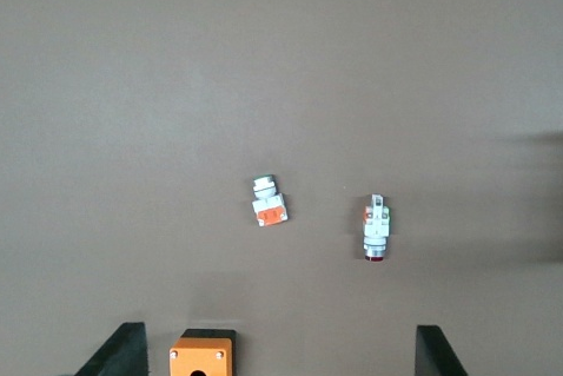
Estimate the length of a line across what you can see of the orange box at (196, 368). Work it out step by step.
True span ≈ 8.0 cm
Edge pixels: (170, 368), (234, 368)
Apparent span = 234 − 170 = 64 px
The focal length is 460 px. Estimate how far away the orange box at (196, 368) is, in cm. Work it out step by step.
Distance = focal length × true span ÷ apparent span = 460 × 8.0 ÷ 64 = 57.5 cm
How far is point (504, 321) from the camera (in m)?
0.611
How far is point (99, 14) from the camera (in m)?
0.599
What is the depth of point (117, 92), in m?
0.605
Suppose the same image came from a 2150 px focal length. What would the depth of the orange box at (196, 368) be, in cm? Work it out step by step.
Distance = focal length × true span ÷ apparent span = 2150 × 8.0 ÷ 64 = 268.8 cm
